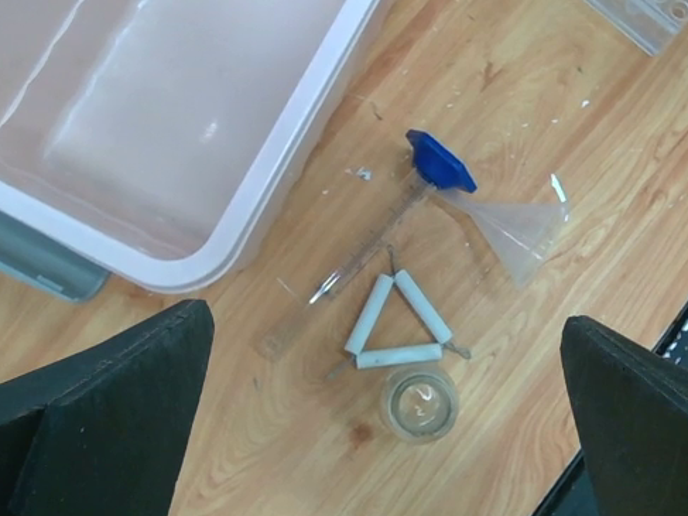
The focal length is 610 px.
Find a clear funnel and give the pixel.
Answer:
[519, 231]

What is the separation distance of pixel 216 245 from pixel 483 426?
22.1cm

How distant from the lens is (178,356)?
0.130m

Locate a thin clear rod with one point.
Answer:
[360, 252]

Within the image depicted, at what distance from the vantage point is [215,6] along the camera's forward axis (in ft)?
1.443

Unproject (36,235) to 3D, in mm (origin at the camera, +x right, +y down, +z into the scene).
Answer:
(-145, -11, 298)

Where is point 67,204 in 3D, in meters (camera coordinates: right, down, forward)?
(-0.155, -0.030, 0.353)

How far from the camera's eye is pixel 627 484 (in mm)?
104

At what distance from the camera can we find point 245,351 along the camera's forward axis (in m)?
0.405

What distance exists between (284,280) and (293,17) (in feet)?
0.618

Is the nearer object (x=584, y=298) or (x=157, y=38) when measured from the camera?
(x=584, y=298)

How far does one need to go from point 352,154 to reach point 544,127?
5.37 inches

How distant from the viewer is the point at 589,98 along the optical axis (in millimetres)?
420

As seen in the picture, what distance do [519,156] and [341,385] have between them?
19.7 centimetres

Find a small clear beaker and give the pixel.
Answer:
(420, 405)

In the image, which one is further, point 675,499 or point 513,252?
point 513,252

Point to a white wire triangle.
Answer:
(399, 358)

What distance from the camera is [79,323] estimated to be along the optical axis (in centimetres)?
41.3

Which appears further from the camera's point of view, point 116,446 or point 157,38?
point 157,38

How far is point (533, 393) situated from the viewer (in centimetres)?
39.1

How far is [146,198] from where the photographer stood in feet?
1.377
